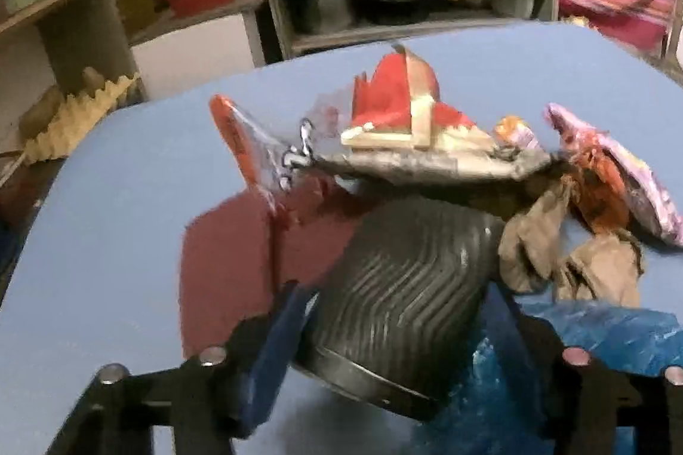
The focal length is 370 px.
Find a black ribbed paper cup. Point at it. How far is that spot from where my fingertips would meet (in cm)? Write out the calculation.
Where the fingertips would meet: pixel (391, 284), depth ~ 13.1 cm
Black ribbed paper cup: pixel (397, 304), depth ~ 10.4 cm
Forward = object depth - fingertip depth = 10.4 - 13.1 = -2.7 cm
Right of the fingertips ~ 0.2 cm
Down from the fingertips ~ -0.1 cm
Distance = sqrt(forward**2 + right**2 + down**2) = sqrt((-2.7)**2 + 0.2**2 + (-0.1)**2) = 2.7 cm
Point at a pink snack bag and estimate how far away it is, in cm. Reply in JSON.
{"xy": [636, 178], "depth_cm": 15.4}
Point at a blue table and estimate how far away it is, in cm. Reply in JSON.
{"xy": [123, 214], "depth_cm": 23.6}
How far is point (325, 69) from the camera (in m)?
0.358
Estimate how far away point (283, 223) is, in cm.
19.3
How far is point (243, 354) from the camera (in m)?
0.074
